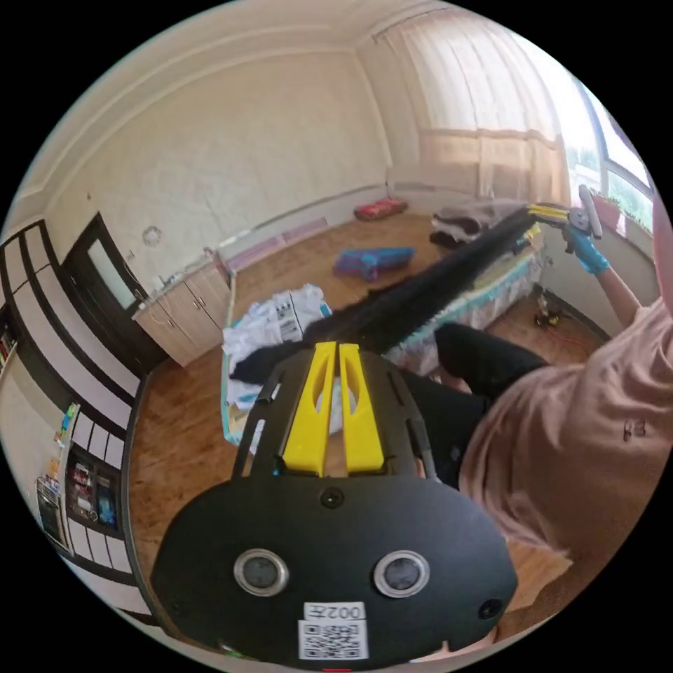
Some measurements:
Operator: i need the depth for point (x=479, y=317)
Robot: 88.8 centimetres
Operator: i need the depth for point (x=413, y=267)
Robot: 109.0 centimetres
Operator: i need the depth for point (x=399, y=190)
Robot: 207.1 centimetres
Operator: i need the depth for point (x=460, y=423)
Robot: 37.9 centimetres
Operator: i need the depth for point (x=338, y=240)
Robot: 180.7 centimetres
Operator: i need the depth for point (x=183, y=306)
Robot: 172.3 centimetres
